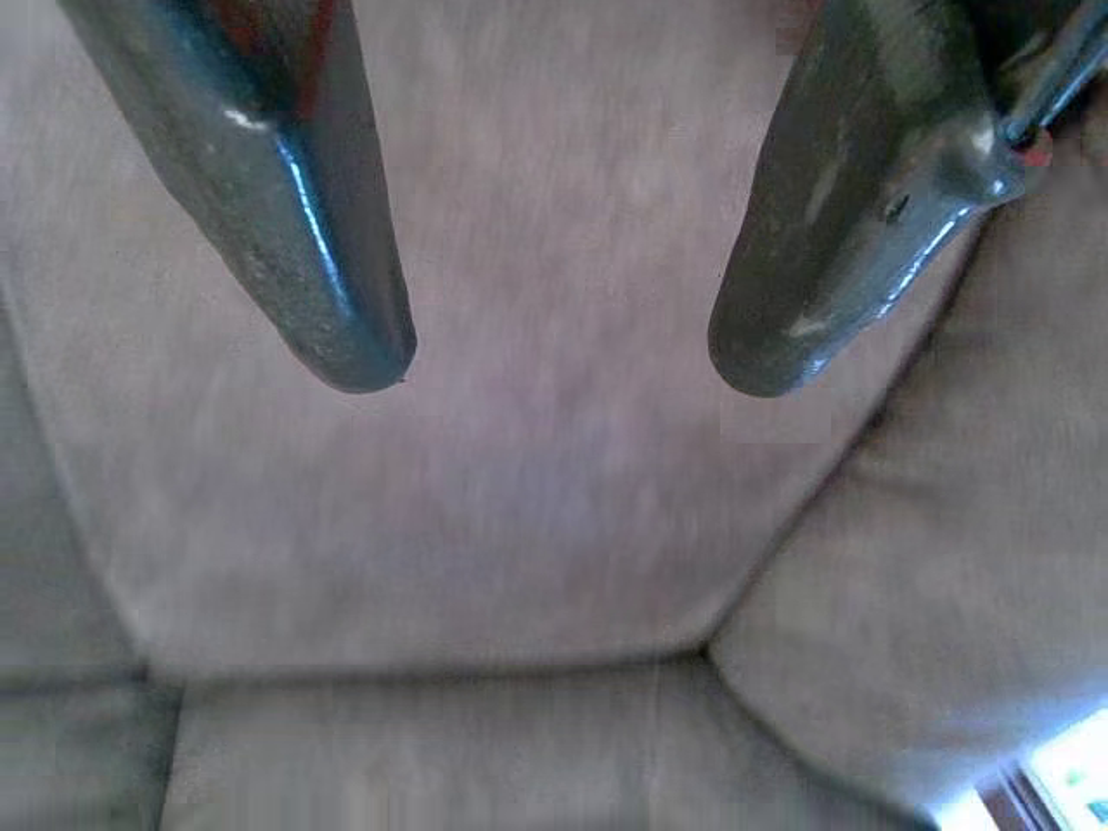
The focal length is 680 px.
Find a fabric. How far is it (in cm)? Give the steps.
Position in the image: (632, 748)
Edges: (179, 746), (774, 746)
Span in the image = 774 − 179 = 595 px
True span ≈ 48.5 cm
Distance from the camera = focal length × true span ÷ span in the image = 680 × 48.5 ÷ 595 = 55.4 cm
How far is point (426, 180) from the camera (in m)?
0.29
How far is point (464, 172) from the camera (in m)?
0.29
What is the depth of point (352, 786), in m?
0.51
